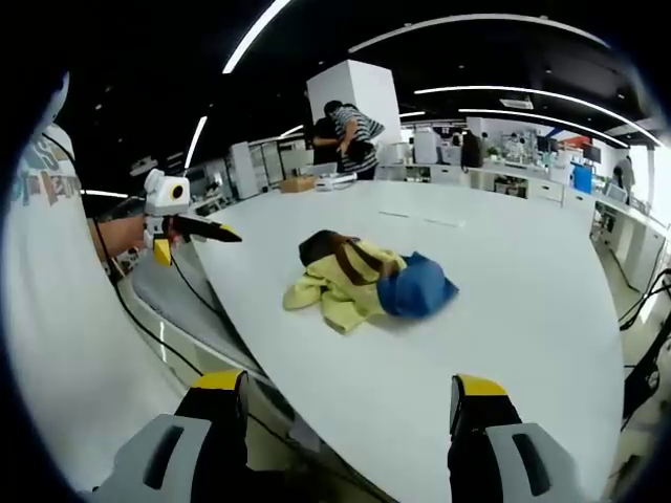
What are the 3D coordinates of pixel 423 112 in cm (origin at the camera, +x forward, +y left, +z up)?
(469.5, -218.4, 441.8)

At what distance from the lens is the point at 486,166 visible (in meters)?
2.10

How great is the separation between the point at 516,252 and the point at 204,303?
27.86 inches

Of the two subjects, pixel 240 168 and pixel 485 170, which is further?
pixel 240 168

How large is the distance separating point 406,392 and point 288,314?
0.22 metres

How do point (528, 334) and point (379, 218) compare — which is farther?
point (379, 218)

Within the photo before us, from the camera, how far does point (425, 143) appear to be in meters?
2.17

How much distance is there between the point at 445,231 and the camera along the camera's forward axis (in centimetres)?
53.2

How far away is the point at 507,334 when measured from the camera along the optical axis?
0.734 ft

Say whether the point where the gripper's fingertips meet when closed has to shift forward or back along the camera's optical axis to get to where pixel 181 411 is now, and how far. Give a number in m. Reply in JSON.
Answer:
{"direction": "back", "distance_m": 0.069}

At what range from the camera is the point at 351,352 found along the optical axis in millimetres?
257

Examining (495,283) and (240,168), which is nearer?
(495,283)

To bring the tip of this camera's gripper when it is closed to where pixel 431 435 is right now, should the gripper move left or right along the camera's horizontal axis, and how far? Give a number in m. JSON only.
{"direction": "right", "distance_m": 0.068}

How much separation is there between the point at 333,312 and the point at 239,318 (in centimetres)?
16.9

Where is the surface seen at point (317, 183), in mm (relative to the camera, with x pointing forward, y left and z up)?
(1342, 172, 567)

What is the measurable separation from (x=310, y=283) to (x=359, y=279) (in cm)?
7.8

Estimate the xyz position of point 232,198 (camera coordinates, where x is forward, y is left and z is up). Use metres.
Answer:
(5.134, 2.964, 1.954)

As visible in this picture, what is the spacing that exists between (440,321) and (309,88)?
414.3 cm

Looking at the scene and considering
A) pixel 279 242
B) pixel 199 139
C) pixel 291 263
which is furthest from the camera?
pixel 199 139

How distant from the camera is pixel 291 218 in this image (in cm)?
87.0

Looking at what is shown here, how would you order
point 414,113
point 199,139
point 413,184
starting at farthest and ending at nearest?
point 414,113, point 199,139, point 413,184

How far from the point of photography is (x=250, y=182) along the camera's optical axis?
525.3cm

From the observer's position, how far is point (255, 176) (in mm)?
5295

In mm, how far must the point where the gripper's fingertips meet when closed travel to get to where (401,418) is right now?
103

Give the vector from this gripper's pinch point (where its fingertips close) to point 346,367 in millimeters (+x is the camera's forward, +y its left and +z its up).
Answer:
(111, 8, -54)

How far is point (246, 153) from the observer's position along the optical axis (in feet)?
16.08

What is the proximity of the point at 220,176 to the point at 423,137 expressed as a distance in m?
5.05
